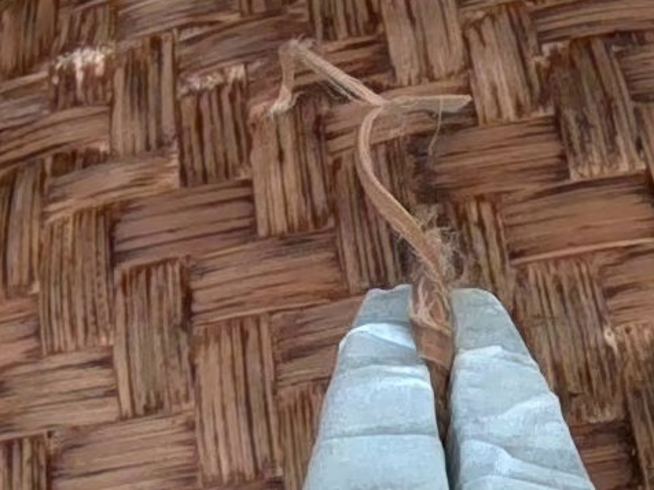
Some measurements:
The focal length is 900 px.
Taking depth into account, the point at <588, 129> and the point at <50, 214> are 0.104 m apart.
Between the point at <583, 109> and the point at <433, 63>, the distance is 0.031 m.
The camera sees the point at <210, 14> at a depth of 0.194 m.
